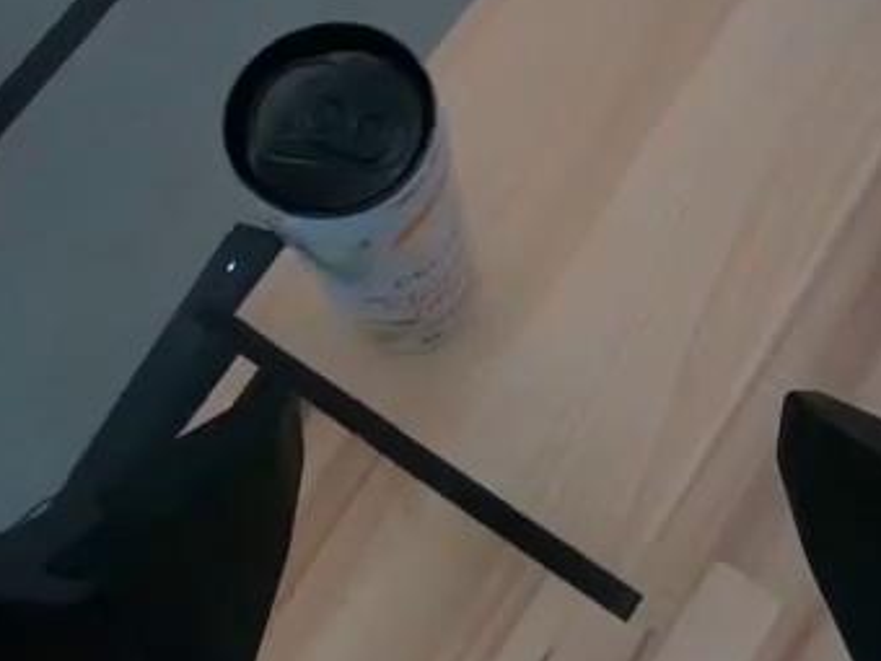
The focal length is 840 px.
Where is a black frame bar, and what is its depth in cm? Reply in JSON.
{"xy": [405, 452], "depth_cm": 33.8}
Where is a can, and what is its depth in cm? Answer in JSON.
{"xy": [353, 180], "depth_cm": 20.7}
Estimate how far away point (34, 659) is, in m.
0.052
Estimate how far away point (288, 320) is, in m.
0.355
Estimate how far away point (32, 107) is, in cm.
152.3
